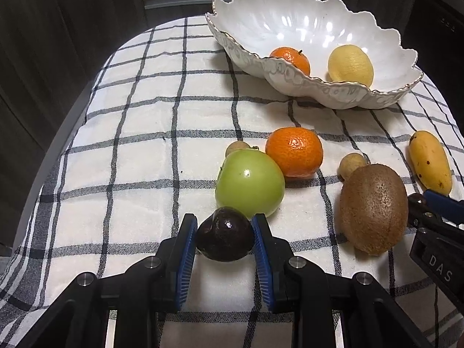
With y measured downward from the top of the image, whose center has the higher y number, the dark purple fruit at 224,239 or the green apple?
Answer:
The dark purple fruit.
Suppose I mirror this picture across its horizontal axis. Would the checked cloth at 138,141 then appear on the right or left?
Answer:
Left.
Of two statements, 'the checked cloth at 138,141 is left of the centre' and 'the checked cloth at 138,141 is right of the centre', which is true, the second or the first?
Answer:
The first.
